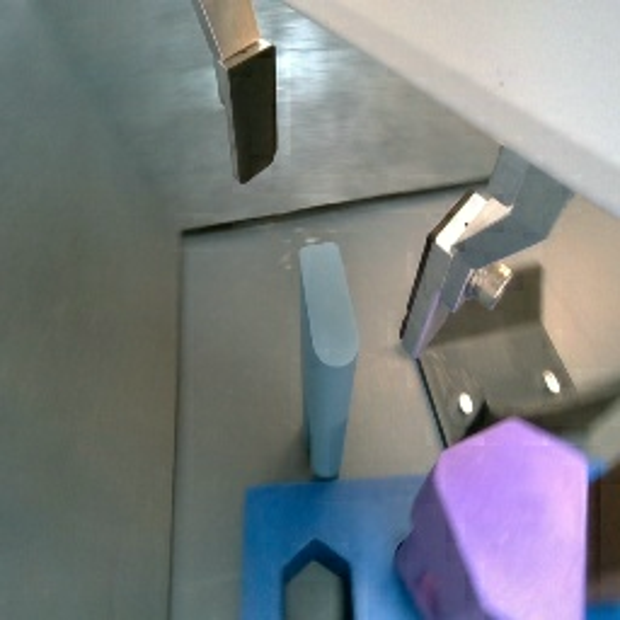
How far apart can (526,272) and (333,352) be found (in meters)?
0.252

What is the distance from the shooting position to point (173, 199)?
38.8 centimetres

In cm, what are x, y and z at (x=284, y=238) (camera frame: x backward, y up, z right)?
(-39.8, 5.8, -1.9)

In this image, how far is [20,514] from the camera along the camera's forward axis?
200 mm

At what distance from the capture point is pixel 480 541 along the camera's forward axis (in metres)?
0.124

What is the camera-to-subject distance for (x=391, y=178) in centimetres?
41.2

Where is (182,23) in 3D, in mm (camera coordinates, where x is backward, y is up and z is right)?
(-373, 216, -119)

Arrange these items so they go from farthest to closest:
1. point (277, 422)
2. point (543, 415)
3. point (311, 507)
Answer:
point (277, 422) → point (543, 415) → point (311, 507)

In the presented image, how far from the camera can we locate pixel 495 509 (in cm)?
12.8

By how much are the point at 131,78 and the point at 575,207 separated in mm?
481

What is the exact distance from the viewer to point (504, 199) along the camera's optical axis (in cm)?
9.4

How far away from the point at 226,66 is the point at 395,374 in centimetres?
24.9

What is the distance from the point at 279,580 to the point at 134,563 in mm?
96

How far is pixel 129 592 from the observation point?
0.227 metres

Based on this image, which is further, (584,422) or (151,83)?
(151,83)

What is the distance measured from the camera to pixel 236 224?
40.4 centimetres

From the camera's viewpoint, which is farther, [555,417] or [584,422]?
[584,422]

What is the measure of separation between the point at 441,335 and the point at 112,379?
0.264 metres

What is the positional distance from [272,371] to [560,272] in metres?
0.295

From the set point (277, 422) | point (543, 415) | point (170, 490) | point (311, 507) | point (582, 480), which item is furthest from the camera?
point (277, 422)

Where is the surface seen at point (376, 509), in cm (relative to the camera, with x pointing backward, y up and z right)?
(-22.6, -8.9, 4.4)

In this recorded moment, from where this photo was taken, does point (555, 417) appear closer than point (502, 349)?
Yes

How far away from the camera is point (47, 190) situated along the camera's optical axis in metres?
0.286
